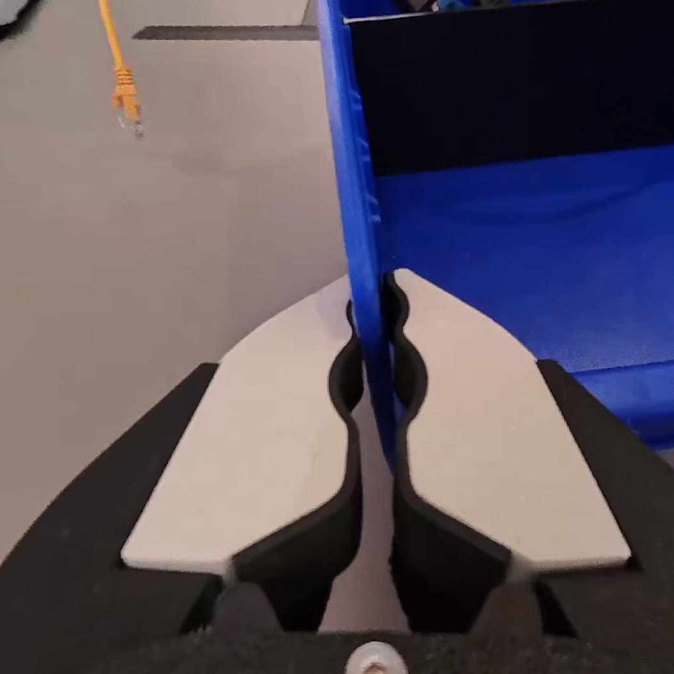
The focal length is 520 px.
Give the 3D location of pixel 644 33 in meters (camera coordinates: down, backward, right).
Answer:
(-0.116, -0.181, 0.117)

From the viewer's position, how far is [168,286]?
31.1cm

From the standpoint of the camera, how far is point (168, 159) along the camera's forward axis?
0.374 meters

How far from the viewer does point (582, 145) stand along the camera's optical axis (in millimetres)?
230

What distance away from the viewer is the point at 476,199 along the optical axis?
0.232 m

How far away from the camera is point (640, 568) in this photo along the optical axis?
60 millimetres

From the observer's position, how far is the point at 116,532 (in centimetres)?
7.0

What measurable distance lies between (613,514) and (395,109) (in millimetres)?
189

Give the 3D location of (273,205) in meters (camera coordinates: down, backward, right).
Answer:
(-0.087, -0.338, -0.038)

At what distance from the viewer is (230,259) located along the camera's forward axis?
0.317 meters

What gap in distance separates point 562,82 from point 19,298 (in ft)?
1.013

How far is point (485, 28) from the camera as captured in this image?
180mm

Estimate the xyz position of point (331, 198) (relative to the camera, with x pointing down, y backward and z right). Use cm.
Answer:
(-9.2, -33.6, -0.2)

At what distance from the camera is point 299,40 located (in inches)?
17.56
